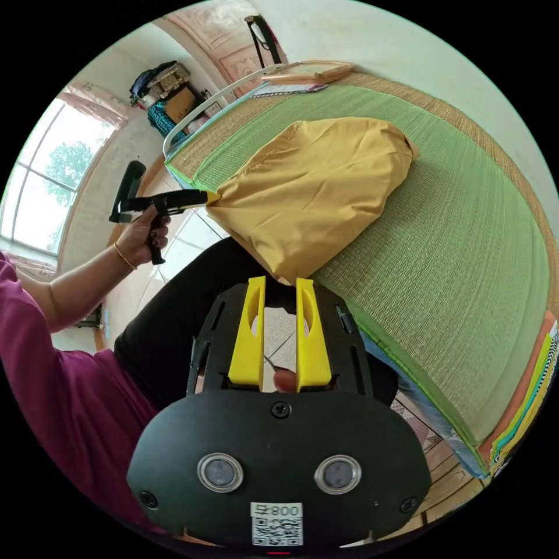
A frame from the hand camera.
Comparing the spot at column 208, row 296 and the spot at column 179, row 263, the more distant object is the spot at column 179, row 263.
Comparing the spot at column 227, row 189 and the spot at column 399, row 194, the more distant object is the spot at column 227, row 189.
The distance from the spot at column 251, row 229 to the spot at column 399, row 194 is 25.1 centimetres.
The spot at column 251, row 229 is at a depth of 22.3 centimetres.
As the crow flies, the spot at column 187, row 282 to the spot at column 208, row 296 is 4.5 centimetres.
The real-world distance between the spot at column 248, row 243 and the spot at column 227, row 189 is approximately 13.1 centimetres.
